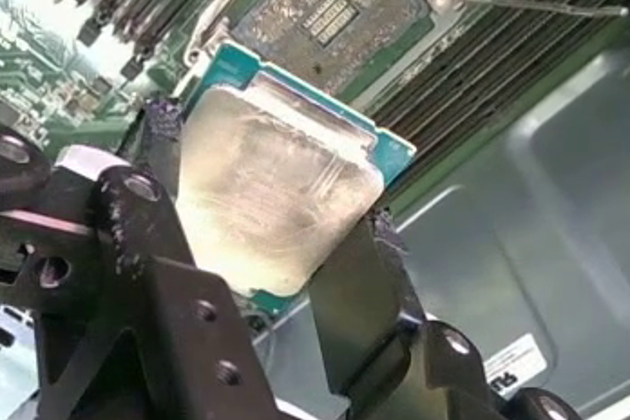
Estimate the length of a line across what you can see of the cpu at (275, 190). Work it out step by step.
True size ≈ 4.1 cm
Opposite edges: (181, 134), (346, 232)
Size in pixels = √((346 − 181)² + (232 − 134)²) = 192 px
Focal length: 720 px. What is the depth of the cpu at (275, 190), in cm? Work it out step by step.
Distance from the camera = focal length × true size / size in pixels = 720 × 4.1 / 192 = 15.4 cm
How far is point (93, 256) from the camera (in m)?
0.11
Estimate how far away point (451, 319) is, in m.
0.27
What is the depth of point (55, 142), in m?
0.31
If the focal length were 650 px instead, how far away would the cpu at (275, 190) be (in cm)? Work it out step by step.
Distance from the camera = focal length × true size / size in pixels = 650 × 4.1 / 192 = 13.9 cm
